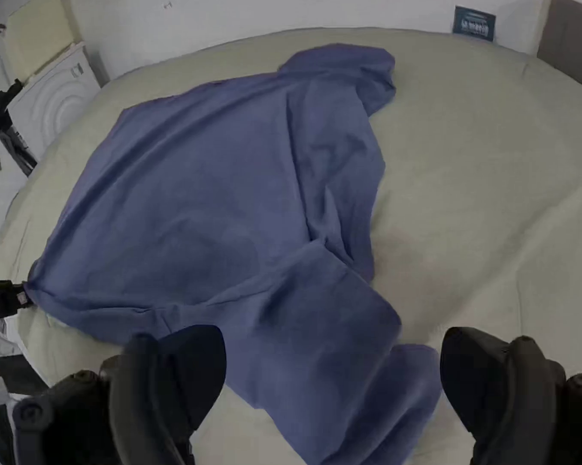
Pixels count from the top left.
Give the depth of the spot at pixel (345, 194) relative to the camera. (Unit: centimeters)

21.5 cm

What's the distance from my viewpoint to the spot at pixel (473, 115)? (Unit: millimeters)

253 mm

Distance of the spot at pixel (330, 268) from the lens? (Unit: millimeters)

184 mm

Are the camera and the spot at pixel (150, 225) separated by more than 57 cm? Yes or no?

no

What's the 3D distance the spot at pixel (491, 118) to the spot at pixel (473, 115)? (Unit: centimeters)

3.3 cm

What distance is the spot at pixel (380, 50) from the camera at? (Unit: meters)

0.338 m

